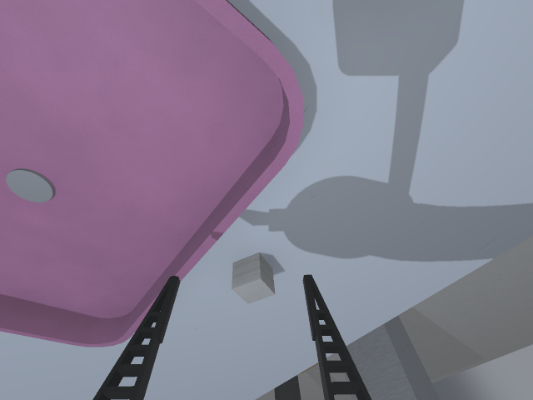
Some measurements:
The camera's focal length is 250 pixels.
Q1. By how much, and which way, is the coin at (30, 185) off to the side of the gripper?
A1. Left: 13.8 centimetres.

Q2. What forward advance puts the fingertips level with the tray at (129, 152)?
A2. About 6.1 centimetres.

Q3. How far apart are the fingertips and the block at (252, 278)?
A3. About 7.5 centimetres.

Q4. Is the robot's tool lined up with the tray at (129, 152), allowing 4 centimetres of error? Answer yes or no.
A4. No.

Q5. Checking alignment with the spot at (117, 352): does the arm go left or right?
A5. Left.

Q6. Report fingertip-to-spot at (420, 272) range.
A6. About 21.7 centimetres.

